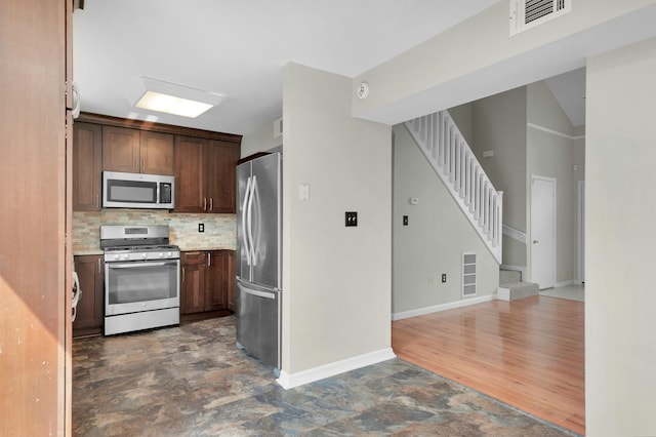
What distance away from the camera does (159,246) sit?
471 cm

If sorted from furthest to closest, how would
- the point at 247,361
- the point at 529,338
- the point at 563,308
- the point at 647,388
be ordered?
the point at 563,308 > the point at 529,338 > the point at 247,361 > the point at 647,388

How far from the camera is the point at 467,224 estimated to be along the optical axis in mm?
5590

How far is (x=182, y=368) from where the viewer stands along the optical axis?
3232mm

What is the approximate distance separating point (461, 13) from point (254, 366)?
3031 mm

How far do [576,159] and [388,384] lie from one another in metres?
6.79

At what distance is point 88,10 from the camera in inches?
88.3

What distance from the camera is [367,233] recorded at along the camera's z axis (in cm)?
335

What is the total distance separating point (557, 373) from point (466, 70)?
8.19 ft

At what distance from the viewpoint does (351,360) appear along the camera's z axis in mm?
3217

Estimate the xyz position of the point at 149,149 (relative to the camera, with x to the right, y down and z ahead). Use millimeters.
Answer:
(-2212, -856, 4727)

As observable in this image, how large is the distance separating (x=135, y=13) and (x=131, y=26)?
0.18 metres

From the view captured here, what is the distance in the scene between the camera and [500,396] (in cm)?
269

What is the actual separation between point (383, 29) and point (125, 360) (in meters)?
3.45

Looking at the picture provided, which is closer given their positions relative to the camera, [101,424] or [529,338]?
[101,424]

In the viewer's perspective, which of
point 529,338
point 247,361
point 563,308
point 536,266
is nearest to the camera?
point 247,361

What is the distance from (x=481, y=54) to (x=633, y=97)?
2.61 feet

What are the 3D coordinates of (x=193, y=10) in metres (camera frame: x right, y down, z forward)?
(-0.79, -1.22, 2.24)

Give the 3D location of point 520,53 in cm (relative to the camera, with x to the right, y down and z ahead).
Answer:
(103, -88, 205)

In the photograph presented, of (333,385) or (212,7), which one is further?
(333,385)

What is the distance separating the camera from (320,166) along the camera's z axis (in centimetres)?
307

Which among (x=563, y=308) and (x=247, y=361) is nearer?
(x=247, y=361)

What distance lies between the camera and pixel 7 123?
1.48 meters
